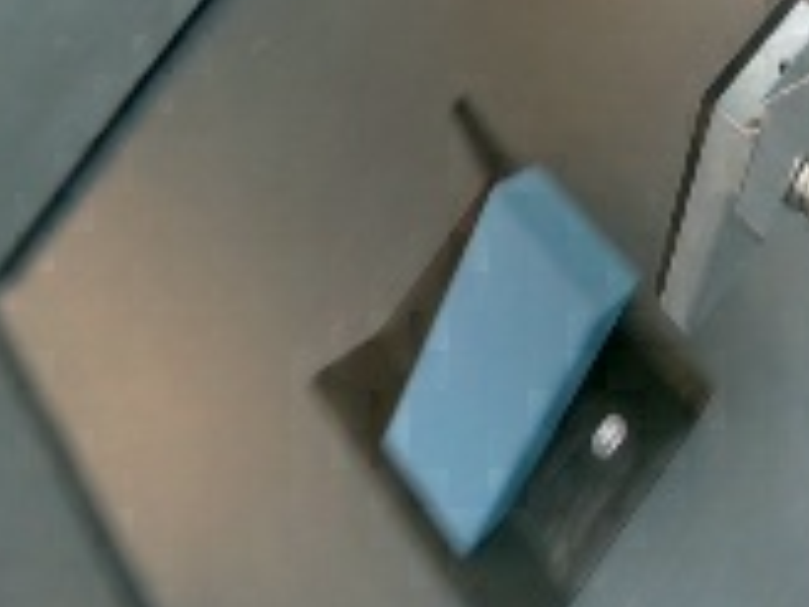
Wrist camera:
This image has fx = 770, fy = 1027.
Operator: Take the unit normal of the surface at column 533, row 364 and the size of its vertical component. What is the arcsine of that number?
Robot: approx. 54°
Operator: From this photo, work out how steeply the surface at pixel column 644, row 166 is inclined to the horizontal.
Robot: approx. 0°
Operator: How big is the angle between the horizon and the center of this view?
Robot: approx. 70°
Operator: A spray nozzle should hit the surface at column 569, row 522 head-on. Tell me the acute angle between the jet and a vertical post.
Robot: approx. 1°
